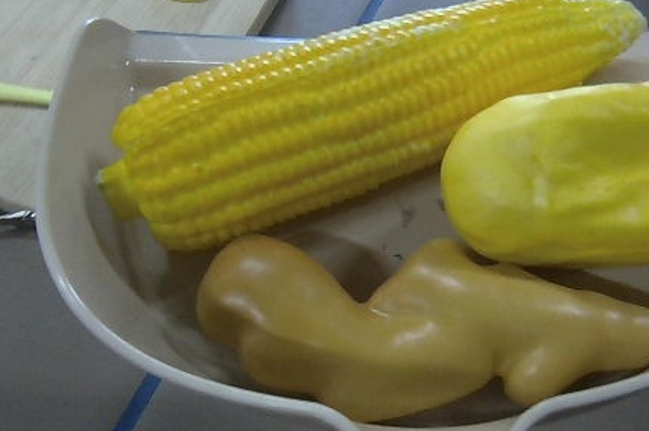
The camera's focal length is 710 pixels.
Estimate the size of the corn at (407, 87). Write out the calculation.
Real size ~ 17.7 cm
Opposite edges: (105, 197), (632, 6)
Size in pixels = sqrt((632 - 105)**2 + (197 - 6)**2) = 561 px
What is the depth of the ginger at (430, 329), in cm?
19.7
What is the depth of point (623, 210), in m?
0.19
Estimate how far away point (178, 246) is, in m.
0.21
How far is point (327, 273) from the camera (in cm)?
19.5
